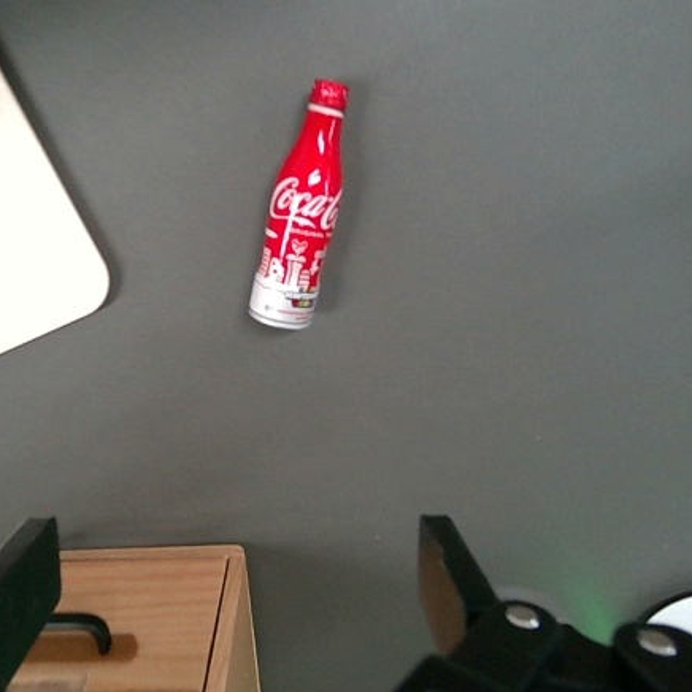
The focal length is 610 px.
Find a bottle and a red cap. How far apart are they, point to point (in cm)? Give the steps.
Bottle: pixel (307, 191), depth ≈ 44.9 cm
Red cap: pixel (329, 94), depth ≈ 43.9 cm
Gap in the image plane ≈ 7.0 cm
Depth gap = 44.9 - 43.9 = 1.0 cm
Straight-line distance = √(gap in the image plane² + depth gap²) = √(7.0² + 1.0²) = 7.1 cm
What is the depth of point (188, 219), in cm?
50.6
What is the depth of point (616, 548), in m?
0.59
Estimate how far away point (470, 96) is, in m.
0.47
